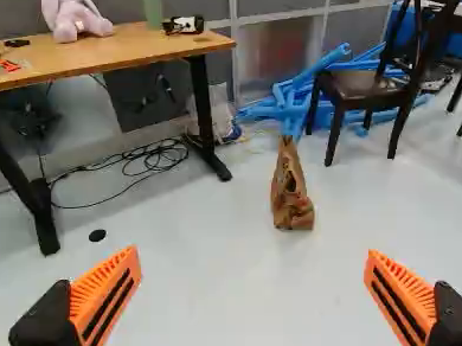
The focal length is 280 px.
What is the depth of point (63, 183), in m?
1.587
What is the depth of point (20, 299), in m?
1.053
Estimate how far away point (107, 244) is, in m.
1.255
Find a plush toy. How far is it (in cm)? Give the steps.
Pixel: (69, 15)
Edge pixels: (43, 16), (97, 6)
Apparent size = sqrt((97 - 43)^2 + (16 - 6)^2) = 55 px
Actual size ≈ 22.2 cm
Depth = focal length * actual size / apparent size = 280 * 22.2 / 55 = 113.0 cm
